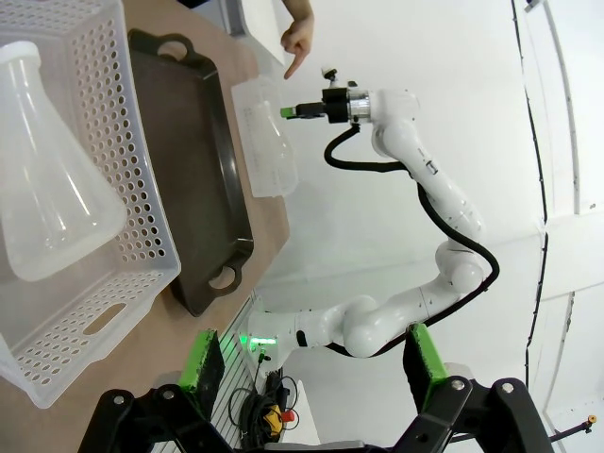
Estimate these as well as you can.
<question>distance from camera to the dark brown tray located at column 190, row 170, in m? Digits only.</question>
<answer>0.513</answer>
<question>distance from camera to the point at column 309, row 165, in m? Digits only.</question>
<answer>1.777</answer>
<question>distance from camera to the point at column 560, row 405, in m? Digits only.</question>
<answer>1.925</answer>
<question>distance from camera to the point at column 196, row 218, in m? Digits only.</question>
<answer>0.514</answer>
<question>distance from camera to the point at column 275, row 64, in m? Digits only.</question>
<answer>1.547</answer>
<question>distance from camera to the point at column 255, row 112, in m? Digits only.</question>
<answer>0.727</answer>
